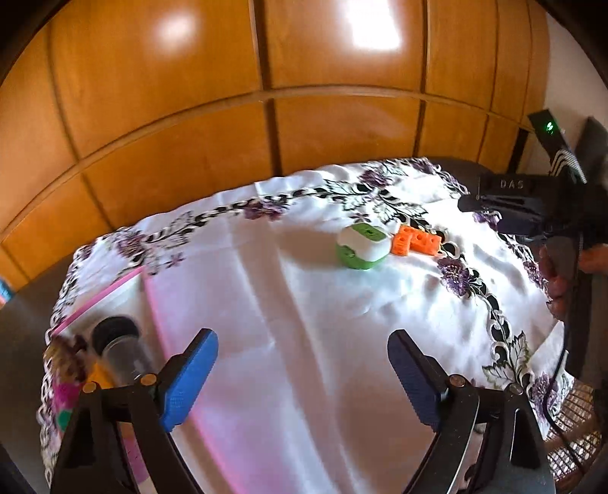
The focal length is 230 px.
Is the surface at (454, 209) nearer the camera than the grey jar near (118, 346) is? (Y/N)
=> N
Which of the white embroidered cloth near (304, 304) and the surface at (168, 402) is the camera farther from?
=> the white embroidered cloth near (304, 304)
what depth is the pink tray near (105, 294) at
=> ~21.1 cm
